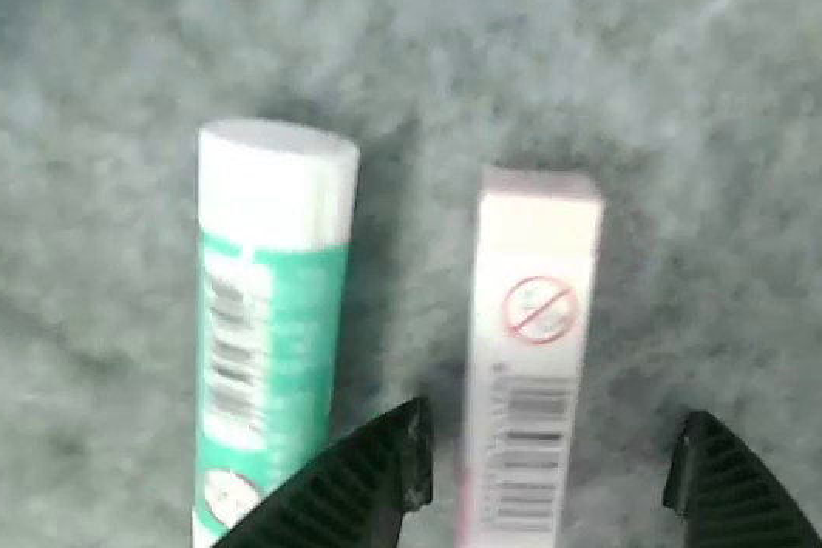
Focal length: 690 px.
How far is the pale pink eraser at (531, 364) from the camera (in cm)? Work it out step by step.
True size ≈ 1.6 cm
Edge pixels: (466, 359), (582, 368)
Apparent size = sqrt((582 - 466)^2 + (368 - 359)^2) = 116 px
Distance = focal length * true size / apparent size = 690 * 1.6 / 116 = 9.5 cm
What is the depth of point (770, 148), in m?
0.10
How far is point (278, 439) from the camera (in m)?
0.10
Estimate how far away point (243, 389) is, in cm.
9.6
